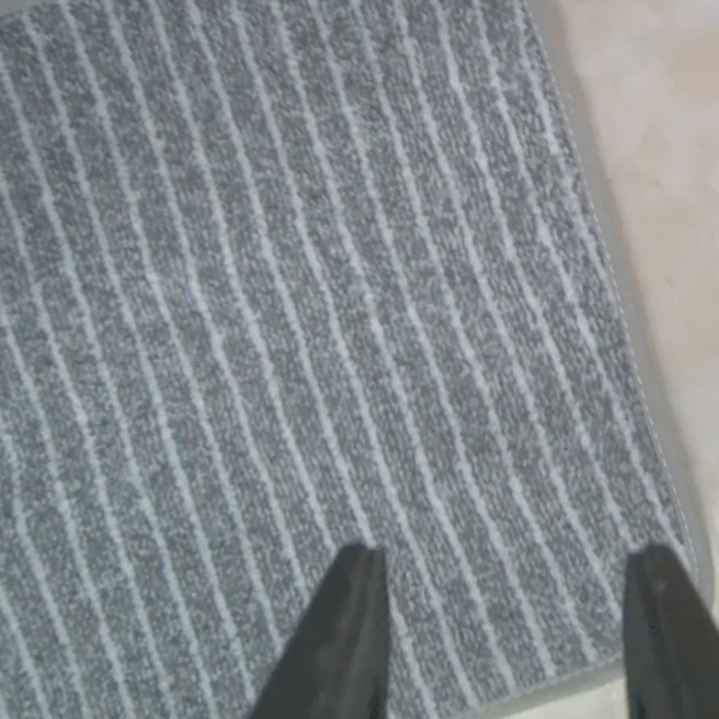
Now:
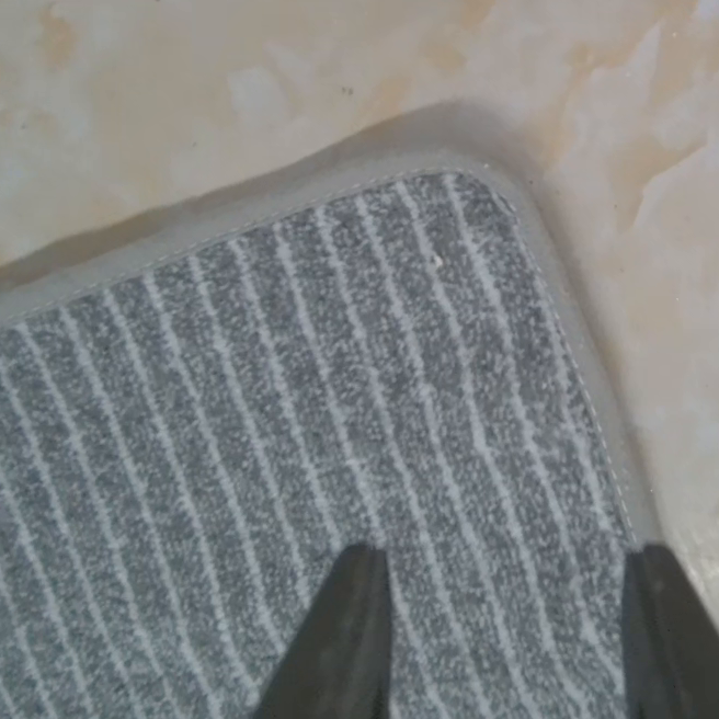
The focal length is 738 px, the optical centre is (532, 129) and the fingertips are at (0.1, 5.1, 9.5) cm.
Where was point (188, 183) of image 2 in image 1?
out of view
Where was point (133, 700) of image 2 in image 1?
[139, 348]
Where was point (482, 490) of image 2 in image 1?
[456, 124]
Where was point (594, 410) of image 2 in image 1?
[545, 51]
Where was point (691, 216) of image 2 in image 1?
out of view
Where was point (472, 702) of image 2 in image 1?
[446, 315]
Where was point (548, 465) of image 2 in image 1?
[509, 99]
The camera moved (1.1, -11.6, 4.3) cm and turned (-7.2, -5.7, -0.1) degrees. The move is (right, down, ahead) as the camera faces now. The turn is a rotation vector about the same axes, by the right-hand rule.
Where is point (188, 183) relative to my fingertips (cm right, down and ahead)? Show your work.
Match in image 1: out of view, so can't triangulate
Depth by eye ~ 19.3 cm
Right of the camera = (x - centre x) * depth / focal length = (188 - 532) * 19.3 / 738 = -9.0 cm
Down from the camera = (y - centre y) * depth / focal length = (183 - 129) * 19.3 / 738 = 1.4 cm
From the fingertips = (right, down, depth) - fingertips = (-9.0, 1.4, 19.3) - (0.1, 5.1, 9.5) = (-9.1, -3.7, 9.8) cm
Between the fingers? no
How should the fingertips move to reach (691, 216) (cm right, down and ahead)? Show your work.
Match in image 1: out of view, so can't triangulate
Depth by eye ~ 18.0 cm
Right of the camera = (x - centre x) * depth / focal length = (691 - 532) * 18.0 / 738 = 3.9 cm
Down from the camera = (y - centre y) * depth / focal length = (216 - 129) * 18.0 / 738 = 2.1 cm
From the fingertips = (right, down, depth) - fingertips = (3.9, 2.1, 18.0) - (0.1, 5.1, 9.5) = (3.8, -3.0, 8.5) cm
Between the fingers? no
